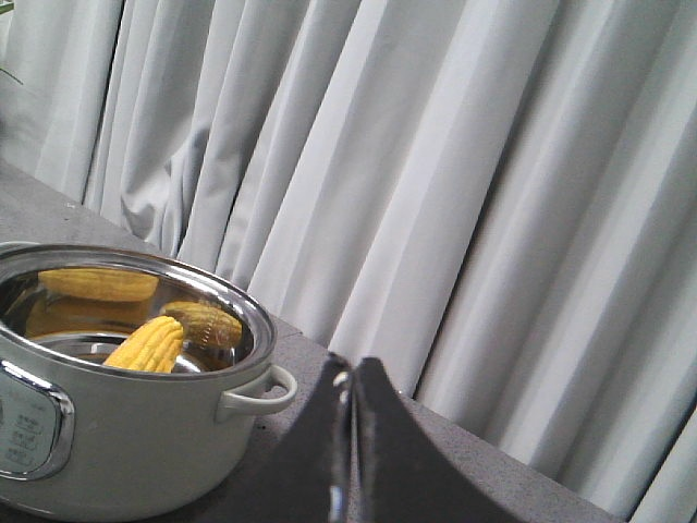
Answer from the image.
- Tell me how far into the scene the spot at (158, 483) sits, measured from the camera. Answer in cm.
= 37.4
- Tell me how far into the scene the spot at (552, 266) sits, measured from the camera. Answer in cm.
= 71.4
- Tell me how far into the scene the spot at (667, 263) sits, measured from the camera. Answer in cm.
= 65.5
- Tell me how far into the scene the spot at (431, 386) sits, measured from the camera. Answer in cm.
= 77.1
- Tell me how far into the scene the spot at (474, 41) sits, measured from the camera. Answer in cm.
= 68.4
